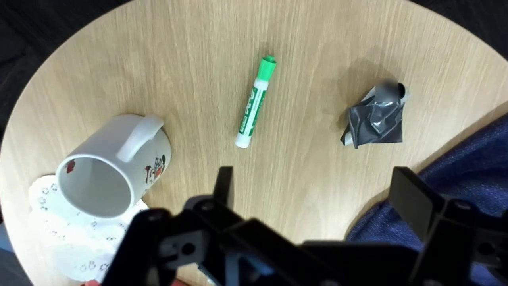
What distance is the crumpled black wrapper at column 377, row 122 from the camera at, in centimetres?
32.7 cm

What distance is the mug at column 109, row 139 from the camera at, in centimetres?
31.5 cm

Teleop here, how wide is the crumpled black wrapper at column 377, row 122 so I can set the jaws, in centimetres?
6.0 cm

